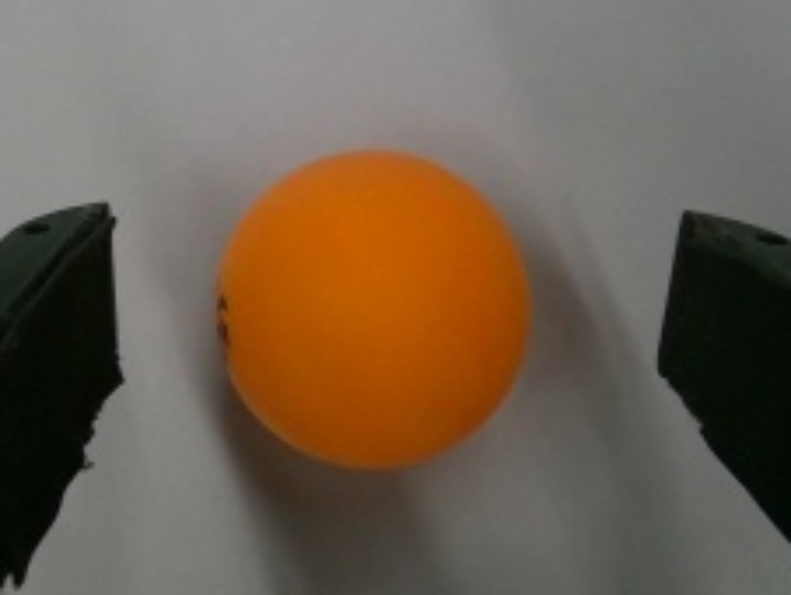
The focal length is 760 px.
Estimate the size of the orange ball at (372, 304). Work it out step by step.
Real size: about 3.9 cm
Edges: (372, 152), (372, 467)
Size in pixels = 467 - 152 = 315 px
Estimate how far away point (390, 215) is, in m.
0.090
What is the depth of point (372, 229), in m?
0.089
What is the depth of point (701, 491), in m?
0.113
